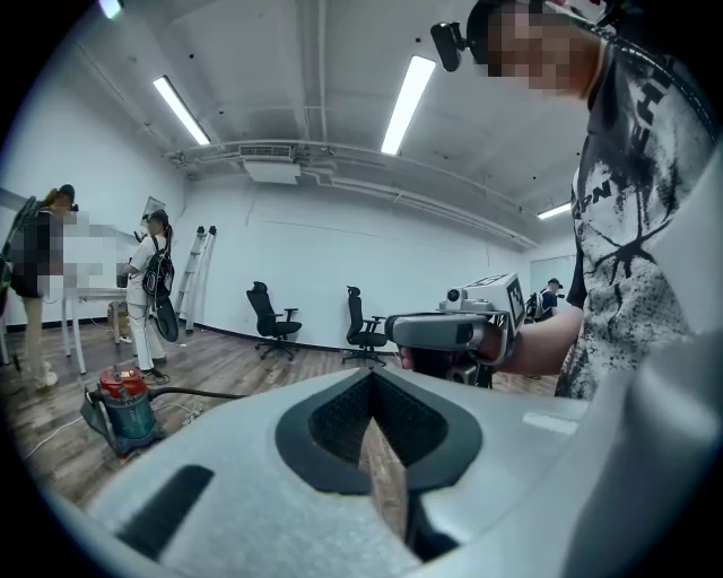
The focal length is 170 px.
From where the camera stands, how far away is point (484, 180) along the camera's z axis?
2902 millimetres

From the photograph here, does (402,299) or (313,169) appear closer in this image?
(313,169)

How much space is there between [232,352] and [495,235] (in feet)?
18.877

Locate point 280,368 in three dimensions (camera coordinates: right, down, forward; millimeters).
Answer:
(-1122, 1056, 1923)

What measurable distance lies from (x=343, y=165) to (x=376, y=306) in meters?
2.602

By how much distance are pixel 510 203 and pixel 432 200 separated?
2.290 m

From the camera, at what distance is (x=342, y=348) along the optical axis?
2894 millimetres

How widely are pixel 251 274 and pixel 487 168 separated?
4.892 metres

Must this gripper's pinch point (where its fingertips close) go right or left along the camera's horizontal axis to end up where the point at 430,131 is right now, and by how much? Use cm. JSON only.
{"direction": "right", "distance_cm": 100.9}

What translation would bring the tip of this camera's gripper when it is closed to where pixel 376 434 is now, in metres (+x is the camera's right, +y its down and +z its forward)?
(0.056, 1.105, 0.981)

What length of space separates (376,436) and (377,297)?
217.0 centimetres

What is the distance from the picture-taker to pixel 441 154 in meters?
2.563

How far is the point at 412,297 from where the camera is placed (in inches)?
122.69

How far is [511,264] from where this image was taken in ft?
11.899

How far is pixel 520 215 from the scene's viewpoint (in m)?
3.226

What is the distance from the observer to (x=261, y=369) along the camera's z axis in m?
1.770

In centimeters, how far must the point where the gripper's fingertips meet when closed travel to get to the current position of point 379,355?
311.3

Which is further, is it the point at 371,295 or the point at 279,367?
the point at 371,295

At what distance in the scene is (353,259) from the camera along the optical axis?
2.965m

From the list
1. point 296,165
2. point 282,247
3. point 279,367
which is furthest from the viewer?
point 282,247

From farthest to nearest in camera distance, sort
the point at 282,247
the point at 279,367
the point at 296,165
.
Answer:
the point at 282,247, the point at 296,165, the point at 279,367

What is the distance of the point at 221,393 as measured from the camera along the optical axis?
1.122 meters

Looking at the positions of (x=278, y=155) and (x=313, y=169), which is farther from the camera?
(x=313, y=169)

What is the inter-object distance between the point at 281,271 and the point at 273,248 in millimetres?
433

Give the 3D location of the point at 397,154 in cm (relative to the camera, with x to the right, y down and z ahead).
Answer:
(37.9, -176.4, 193.0)

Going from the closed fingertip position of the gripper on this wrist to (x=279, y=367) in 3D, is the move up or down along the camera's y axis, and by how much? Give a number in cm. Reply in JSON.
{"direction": "down", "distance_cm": 99.5}

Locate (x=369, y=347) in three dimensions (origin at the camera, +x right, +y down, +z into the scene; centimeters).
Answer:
(2.2, 94.5, 255.8)
